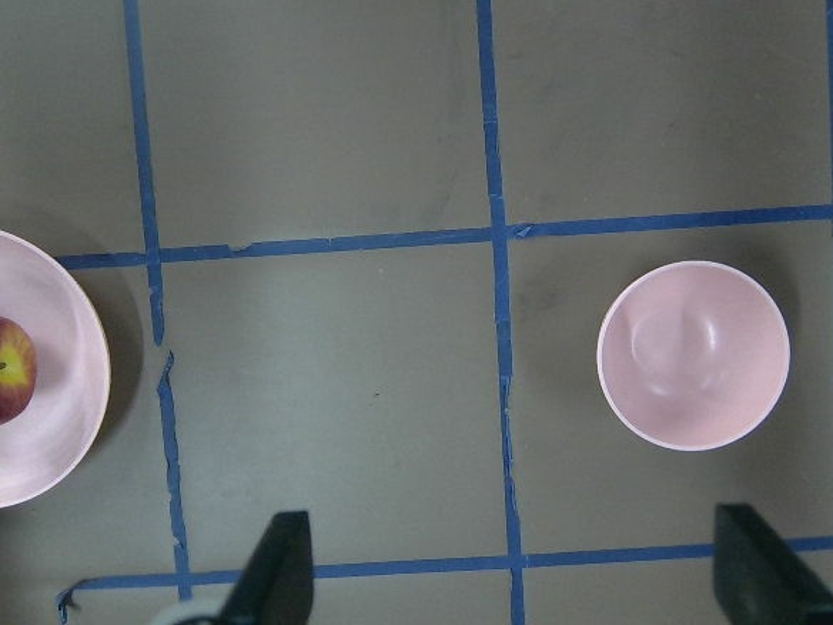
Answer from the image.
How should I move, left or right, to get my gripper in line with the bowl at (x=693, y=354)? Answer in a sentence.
With respect to the fingers, the bowl at (x=693, y=354) is located on the right.
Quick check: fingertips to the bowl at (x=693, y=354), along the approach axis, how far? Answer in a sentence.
Moving straight along its axis, the tool tip reaches the level of the bowl at (x=693, y=354) after 300mm.
